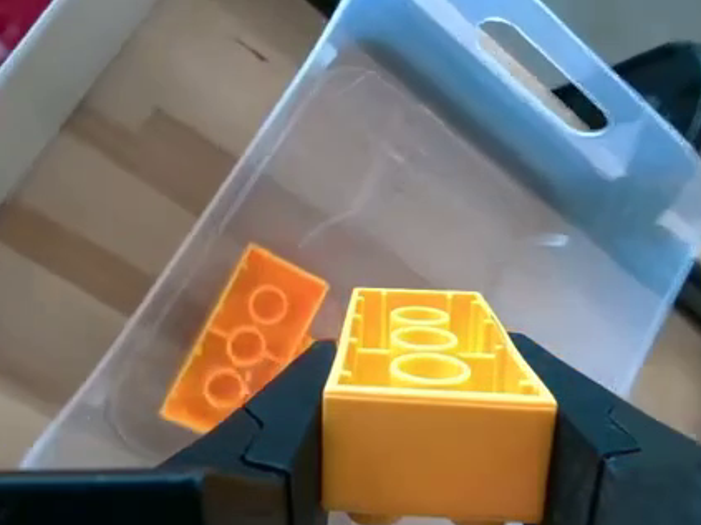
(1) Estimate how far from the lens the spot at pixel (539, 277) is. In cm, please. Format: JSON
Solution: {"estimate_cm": 25.3}
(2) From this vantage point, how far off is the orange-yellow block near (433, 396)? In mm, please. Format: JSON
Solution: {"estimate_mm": 72}
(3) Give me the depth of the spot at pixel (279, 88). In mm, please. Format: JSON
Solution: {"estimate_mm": 215}
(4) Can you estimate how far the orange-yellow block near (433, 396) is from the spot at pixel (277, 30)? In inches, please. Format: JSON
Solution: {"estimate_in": 7.2}
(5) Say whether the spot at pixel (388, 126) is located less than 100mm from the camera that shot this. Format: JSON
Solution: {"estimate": false}
